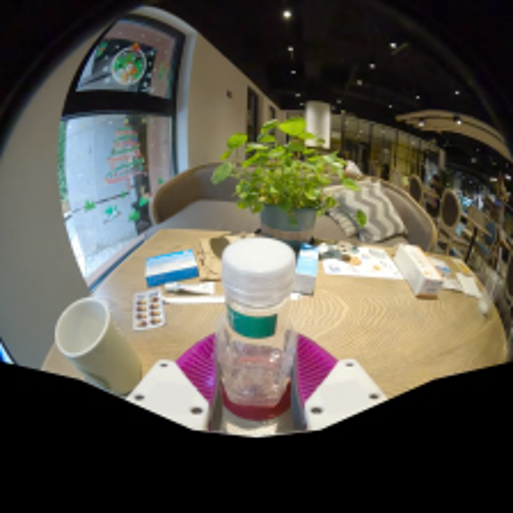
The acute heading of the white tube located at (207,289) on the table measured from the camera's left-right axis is 2 deg.
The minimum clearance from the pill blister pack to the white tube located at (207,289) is 12 millimetres.
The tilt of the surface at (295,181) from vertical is 30 deg.
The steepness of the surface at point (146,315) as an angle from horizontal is 2 deg.
